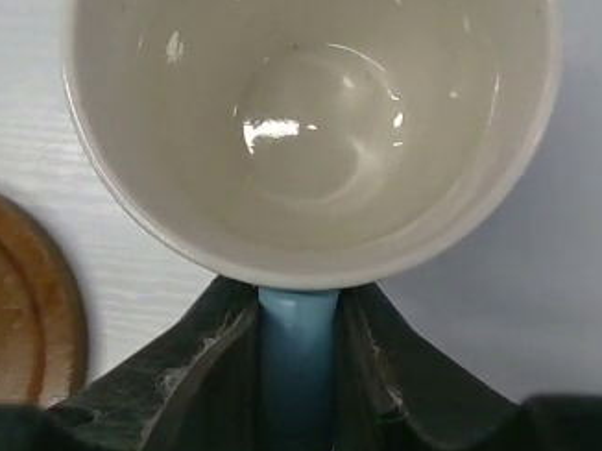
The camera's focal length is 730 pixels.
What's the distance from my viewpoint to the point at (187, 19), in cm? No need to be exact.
14 centimeters
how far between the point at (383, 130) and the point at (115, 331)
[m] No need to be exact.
0.12 meters
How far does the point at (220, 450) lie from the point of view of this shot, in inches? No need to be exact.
4 inches
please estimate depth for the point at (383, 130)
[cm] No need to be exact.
15 centimeters
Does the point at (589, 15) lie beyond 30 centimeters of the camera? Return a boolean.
False
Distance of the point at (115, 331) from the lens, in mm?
225 millimeters
